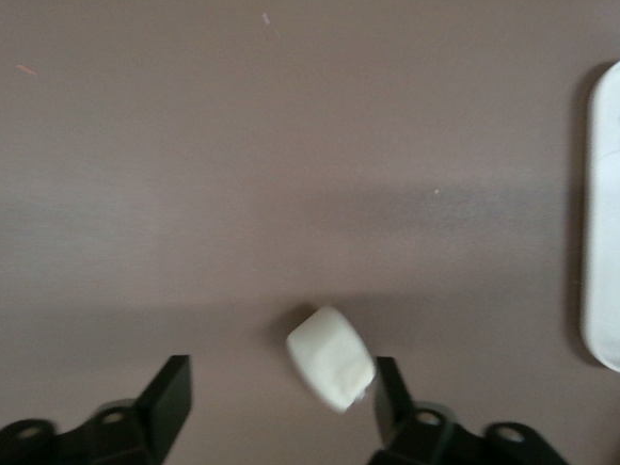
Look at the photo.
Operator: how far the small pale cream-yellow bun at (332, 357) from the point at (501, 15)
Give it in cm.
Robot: around 25.7 centimeters
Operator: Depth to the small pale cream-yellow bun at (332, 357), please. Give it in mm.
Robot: around 256 millimeters
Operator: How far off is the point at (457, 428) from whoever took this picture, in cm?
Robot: around 11.1 centimeters
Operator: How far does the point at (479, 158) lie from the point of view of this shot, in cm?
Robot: around 28.5 centimeters
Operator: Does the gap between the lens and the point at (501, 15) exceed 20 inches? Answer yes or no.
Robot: no
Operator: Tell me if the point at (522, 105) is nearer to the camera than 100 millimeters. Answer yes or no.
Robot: no
